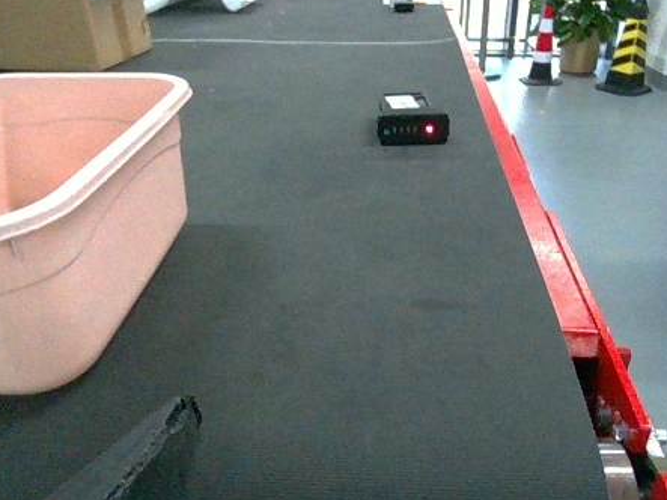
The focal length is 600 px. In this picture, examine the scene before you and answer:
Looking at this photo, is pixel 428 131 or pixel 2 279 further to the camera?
pixel 428 131

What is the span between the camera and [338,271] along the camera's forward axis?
0.556 m

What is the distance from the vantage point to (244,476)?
365mm

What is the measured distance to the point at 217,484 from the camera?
36.2 cm

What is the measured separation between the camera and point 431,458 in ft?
1.195

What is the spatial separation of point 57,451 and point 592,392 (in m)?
0.386

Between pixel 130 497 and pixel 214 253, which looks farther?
pixel 214 253

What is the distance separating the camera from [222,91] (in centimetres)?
115.5

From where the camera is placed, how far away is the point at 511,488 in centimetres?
34.8

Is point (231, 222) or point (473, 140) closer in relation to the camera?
point (231, 222)

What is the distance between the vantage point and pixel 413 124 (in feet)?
2.790

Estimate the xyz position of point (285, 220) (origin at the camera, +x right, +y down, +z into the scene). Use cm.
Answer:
(-5.1, -3.1, 65.8)

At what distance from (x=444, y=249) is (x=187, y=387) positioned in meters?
0.285

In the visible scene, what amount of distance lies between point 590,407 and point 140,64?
1.222m

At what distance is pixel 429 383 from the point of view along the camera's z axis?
417 millimetres

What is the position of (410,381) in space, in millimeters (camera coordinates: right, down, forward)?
(54, 93, 419)

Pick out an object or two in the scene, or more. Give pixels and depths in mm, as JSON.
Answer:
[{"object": "box", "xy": [12, 295], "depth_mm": 357}]

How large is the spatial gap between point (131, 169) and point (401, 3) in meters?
1.812
